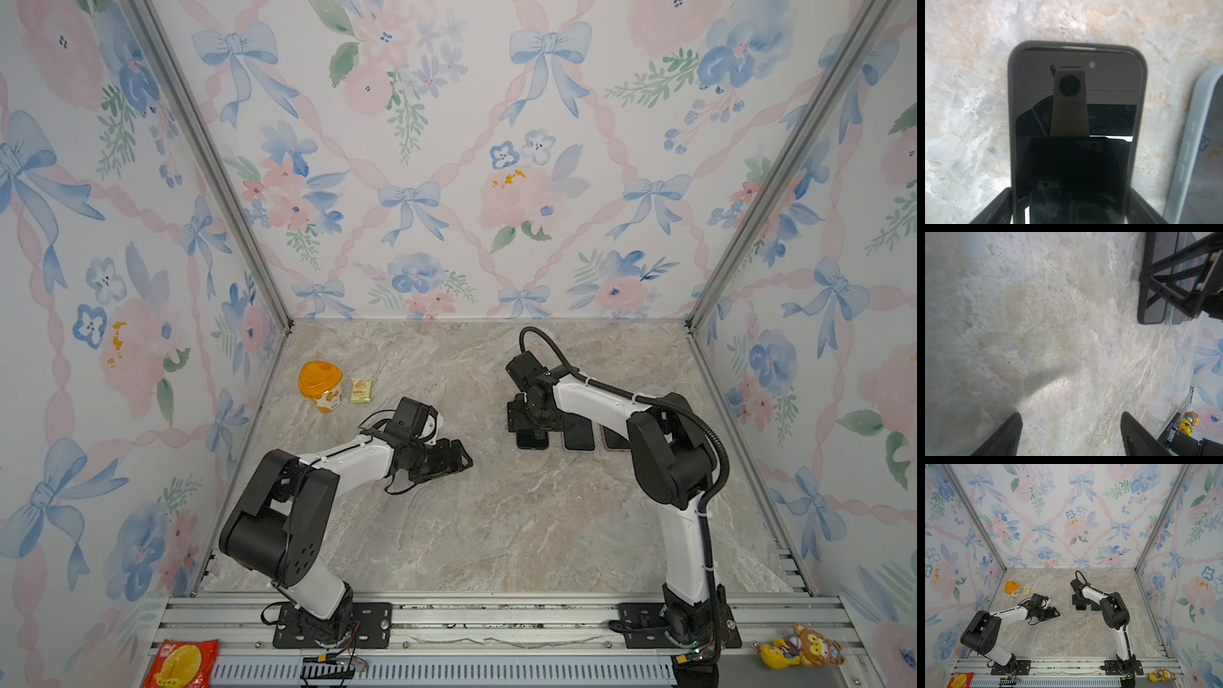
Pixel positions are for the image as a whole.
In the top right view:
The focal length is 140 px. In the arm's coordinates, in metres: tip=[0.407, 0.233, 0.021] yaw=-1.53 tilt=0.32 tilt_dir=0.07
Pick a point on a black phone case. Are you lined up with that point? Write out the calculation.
Black phone case: at (1074, 121)
Spot straight below the gripper: (1067, 195)
Gap right in the picture ≈ 0.004 m
Gap up in the picture ≈ 0.050 m
Picture right, in the arm's axes = (cos(yaw), sin(yaw)) = (cos(-1.53), sin(-1.53)) = (0.041, -0.999)
Picture up, in the arm's axes = (-sin(yaw), cos(yaw)) = (0.999, 0.041)
Move = gap right * picture right + gap up * picture up = 0.004 * (0.041, -0.999) + 0.050 * (0.999, 0.041) = (0.050, -0.002) m
Target = tip + move = (0.407, 0.233) + (0.050, -0.002) = (0.457, 0.231) m
Distance to move = sqrt(0.050^2 + (-0.002)^2) = 0.050 m
Lined up (within 0.02 m)? 0.050 >= 0.02, so no
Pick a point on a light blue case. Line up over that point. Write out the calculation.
Light blue case: at (1222, 153)
Spot straight below the gripper: (1067, 195)
Gap right in the picture ≈ 0.105 m
Gap up in the picture ≈ 0.028 m
Picture right, in the arm's axes = (cos(yaw), sin(yaw)) = (cos(-1.53), sin(-1.53)) = (0.041, -0.999)
Picture up, in the arm's axes = (-sin(yaw), cos(yaw)) = (0.999, 0.041)
Move = gap right * picture right + gap up * picture up = 0.105 * (0.041, -0.999) + 0.028 * (0.999, 0.041) = (0.032, -0.104) m
Target = tip + move = (0.407, 0.233) + (0.032, -0.104) = (0.439, 0.129) m
Distance to move = sqrt(0.032^2 + (-0.104)^2) = 0.109 m
Lined up already (within 0.02 m)? 0.109 >= 0.02, so no
